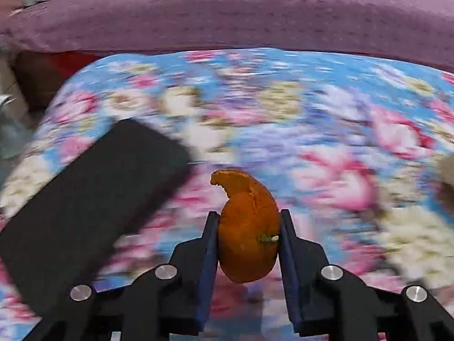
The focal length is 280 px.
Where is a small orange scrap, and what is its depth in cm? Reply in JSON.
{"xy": [248, 226], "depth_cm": 9.8}
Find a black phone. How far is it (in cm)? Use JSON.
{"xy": [54, 246], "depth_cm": 13.3}
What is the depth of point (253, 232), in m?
0.097
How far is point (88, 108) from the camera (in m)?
0.242
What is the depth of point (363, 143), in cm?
20.4
